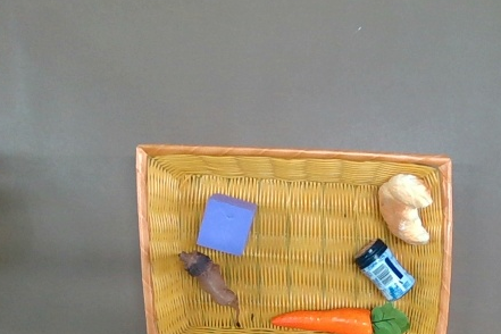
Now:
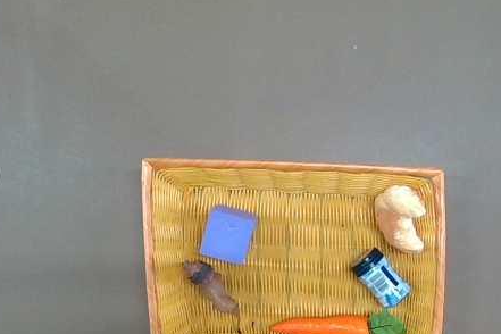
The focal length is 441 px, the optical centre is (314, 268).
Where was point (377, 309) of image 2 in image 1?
[381, 302]
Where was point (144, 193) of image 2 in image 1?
[139, 181]
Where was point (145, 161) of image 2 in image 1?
[140, 148]
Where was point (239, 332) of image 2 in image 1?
[238, 325]
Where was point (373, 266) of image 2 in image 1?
[376, 258]
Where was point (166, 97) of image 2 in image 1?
[162, 80]
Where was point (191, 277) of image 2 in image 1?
[188, 269]
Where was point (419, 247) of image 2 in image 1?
[425, 238]
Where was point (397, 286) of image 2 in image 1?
[401, 279]
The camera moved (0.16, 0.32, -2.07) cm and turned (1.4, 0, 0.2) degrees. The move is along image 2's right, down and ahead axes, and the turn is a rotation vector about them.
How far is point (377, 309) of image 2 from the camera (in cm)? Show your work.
Same point in image 1: (381, 302)
Lens distortion: small
Corrected for the turn = (381, 302) rotated by (-1.4, 0, -0.2) degrees = (381, 313)
Parallax in x = 381 − 377 = 4 px, too small to triangulate
Depth by eye ≈ 64.6 cm
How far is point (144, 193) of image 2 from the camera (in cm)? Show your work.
Same point in image 1: (139, 181)
Lens distortion: small
Corrected for the turn = (139, 181) rotated by (-1.4, 0, -0.2) degrees = (140, 193)
Parallax in x = 140 − 144 = -4 px, too small to triangulate
Depth by eye ≈ 56.5 cm
